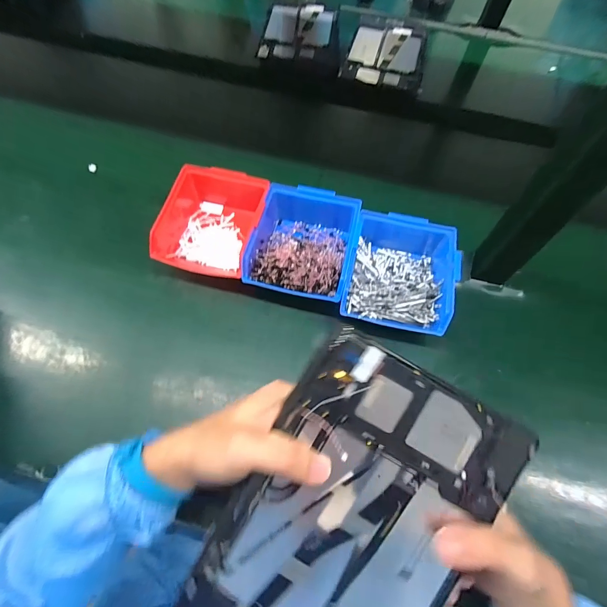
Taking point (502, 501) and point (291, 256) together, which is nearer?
point (502, 501)

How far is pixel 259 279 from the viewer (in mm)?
416

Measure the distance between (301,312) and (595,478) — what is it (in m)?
0.362

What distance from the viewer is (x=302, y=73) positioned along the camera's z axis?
690 millimetres

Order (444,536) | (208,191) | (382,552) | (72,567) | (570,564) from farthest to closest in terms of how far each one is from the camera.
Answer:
1. (208,191)
2. (382,552)
3. (570,564)
4. (72,567)
5. (444,536)

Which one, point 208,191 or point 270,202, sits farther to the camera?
point 208,191

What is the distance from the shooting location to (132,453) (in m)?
0.263

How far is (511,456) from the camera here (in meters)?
0.224

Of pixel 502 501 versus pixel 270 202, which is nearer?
pixel 502 501

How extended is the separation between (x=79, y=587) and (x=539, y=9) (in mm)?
1622

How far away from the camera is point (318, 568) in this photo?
0.230 metres

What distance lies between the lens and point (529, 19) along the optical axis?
3.514 ft

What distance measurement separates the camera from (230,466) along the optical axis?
21.8 centimetres

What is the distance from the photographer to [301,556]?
9.12 inches

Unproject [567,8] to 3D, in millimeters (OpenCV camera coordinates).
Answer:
(778, -871, 1016)

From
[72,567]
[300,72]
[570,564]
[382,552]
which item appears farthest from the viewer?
[300,72]

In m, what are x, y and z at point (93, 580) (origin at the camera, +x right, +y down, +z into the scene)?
(-0.158, 0.208, 0.258)

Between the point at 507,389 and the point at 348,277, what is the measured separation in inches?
8.97

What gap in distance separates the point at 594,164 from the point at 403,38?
62.9 centimetres

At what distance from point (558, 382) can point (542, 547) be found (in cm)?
17.8

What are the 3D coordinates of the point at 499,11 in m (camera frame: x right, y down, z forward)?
(0.435, -0.646, 0.762)

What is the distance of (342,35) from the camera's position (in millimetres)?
725
